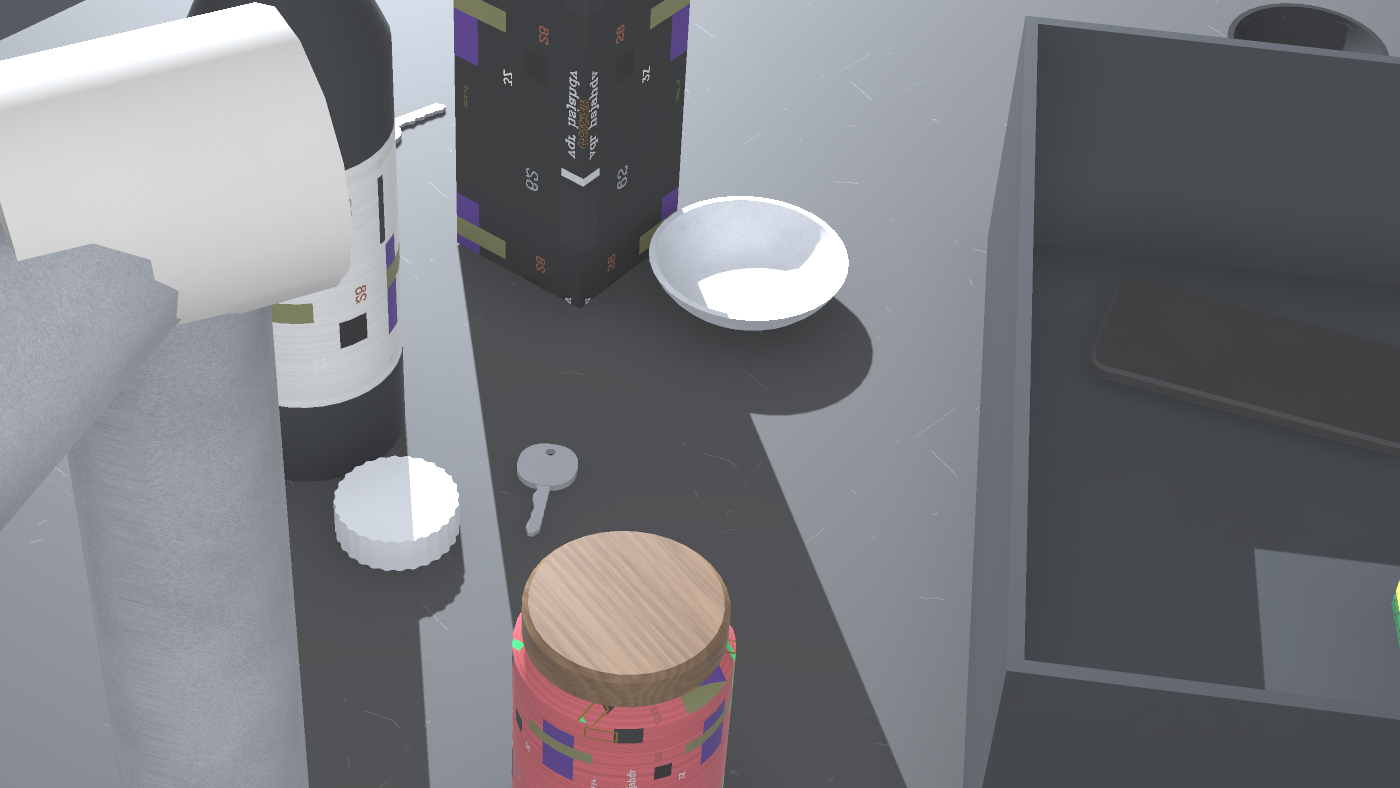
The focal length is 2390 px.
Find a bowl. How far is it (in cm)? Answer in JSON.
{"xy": [748, 262], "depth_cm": 107.5}
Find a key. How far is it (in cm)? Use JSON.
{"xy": [545, 476], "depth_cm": 96.5}
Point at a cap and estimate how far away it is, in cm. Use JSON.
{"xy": [396, 513], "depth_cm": 92.7}
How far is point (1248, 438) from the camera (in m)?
1.006
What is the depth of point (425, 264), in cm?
106.7
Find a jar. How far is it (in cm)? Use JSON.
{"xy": [622, 667], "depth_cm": 74.0}
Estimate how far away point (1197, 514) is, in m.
0.970
